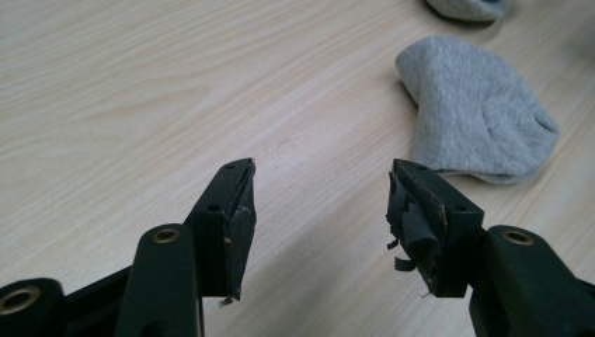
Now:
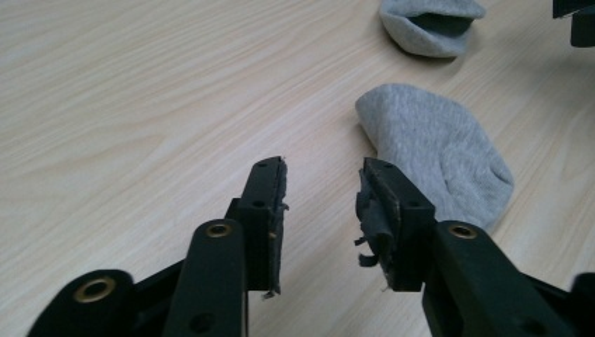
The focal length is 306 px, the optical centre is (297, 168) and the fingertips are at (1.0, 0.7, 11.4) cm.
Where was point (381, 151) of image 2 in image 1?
[424, 100]
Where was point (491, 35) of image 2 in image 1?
[530, 2]
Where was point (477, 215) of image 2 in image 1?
[521, 160]
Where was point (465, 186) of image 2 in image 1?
[508, 133]
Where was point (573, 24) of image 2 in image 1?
out of view
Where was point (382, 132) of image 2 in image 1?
[425, 81]
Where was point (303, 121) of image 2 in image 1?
[343, 77]
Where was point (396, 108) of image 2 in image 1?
[440, 58]
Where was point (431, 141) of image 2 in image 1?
[474, 91]
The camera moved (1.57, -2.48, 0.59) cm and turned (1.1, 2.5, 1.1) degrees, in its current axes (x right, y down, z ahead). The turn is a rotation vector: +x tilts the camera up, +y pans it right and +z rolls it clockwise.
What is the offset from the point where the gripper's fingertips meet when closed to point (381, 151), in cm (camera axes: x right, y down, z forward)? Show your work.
Match in image 1: (424, 100)
Lens distortion: small
Without the rotation = (424, 100) rotated by (-1.1, -2.5, -1.1) degrees = (407, 105)
Disparity in y = 105 - 151 = -46 px
Pixels from centre = 105 - 168 = -63 px
Depth = (focal length * move down - pixels from centre * move ahead) / disparity = (306 * (-2.48) - (-63) * 0.59) / (-46) = (-758.88 - (-37.17)) / (-46) = -721.71 / (-46) = 15.7 cm
Right of the camera = (x - centre x) * depth / focal length = (381 - 297) * 15.7 / 306 = 4.3 cm
Down from the camera = (y - centre y) * depth / focal length = (151 - 168) * 15.7 / 306 = -0.9 cm
Offset = (right, down, depth) - fingertips = (4.3, -0.9, 15.7) - (1.0, 0.7, 11.4) = (3.3, -1.6, 4.3) cm
If I closed now, would that point be between the fingertips? no
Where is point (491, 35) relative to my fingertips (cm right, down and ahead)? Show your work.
Match in image 1: (530, 2)
Lens distortion: small
Without the rotation = (530, 2) rotated by (-1.1, -2.5, -1.1) degrees = (504, 10)
Disparity in y = 10 - 35 = -25 px
Pixels from centre = 10 - 168 = -158 px
Depth = (focal length * move down - pixels from centre * move ahead) / disparity = (306 * (-2.48) - (-158) * 0.59) / (-25) = (-758.88 - (-93.22)) / (-25) = -665.66 / (-25) = 26.6 cm
Right of the camera ~ 17.1 cm
Down from the camera ~ -11.7 cm
Offset = (right, down, depth) - fingertips = (17.1, -11.7, 26.6) - (1.0, 0.7, 11.4) = (16.1, -12.4, 15.2) cm
If I closed now, would that point be between the fingertips? no
